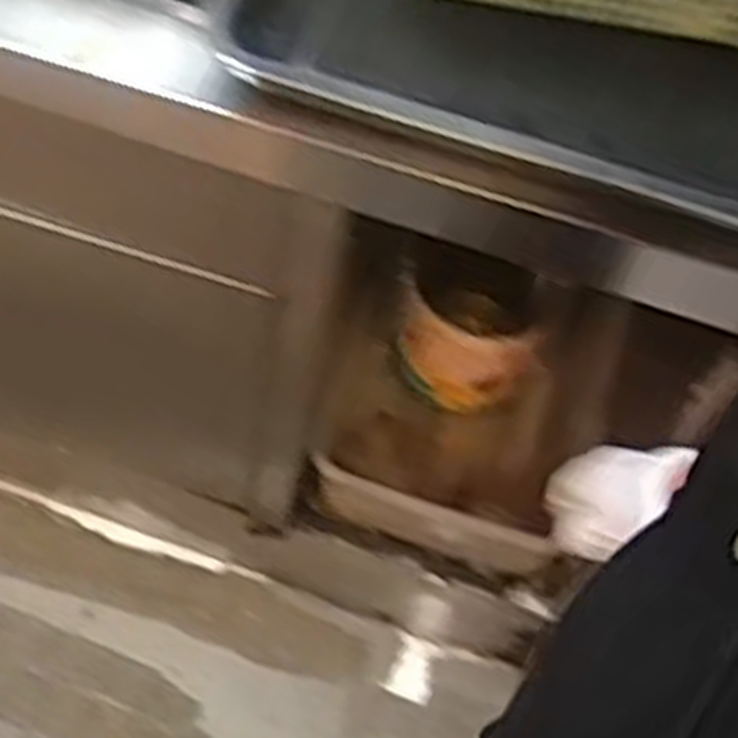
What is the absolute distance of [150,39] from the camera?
2.281 feet

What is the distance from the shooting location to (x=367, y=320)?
134.7 cm

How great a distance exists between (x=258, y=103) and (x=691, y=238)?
9.84 inches

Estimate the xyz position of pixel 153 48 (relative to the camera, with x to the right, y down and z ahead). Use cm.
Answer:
(-12.7, -19.0, 68.8)

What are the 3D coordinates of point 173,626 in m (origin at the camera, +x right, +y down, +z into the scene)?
(-0.221, 0.283, 1.379)

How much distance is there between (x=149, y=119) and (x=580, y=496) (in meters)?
0.340

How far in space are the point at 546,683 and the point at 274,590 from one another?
1.113 metres

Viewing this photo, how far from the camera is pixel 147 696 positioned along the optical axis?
134.2cm

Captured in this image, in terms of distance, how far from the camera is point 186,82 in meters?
0.674

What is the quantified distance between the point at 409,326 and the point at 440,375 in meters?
0.074

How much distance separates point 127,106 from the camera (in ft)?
2.263

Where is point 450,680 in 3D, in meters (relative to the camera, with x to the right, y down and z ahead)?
(0.085, 0.335, 1.391)

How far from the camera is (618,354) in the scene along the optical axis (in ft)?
4.204

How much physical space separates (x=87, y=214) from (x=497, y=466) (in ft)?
1.988

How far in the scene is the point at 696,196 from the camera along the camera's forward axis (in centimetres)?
62.8

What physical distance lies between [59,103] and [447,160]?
0.238 metres

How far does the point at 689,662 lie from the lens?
10.86 inches

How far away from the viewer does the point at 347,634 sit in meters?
1.402
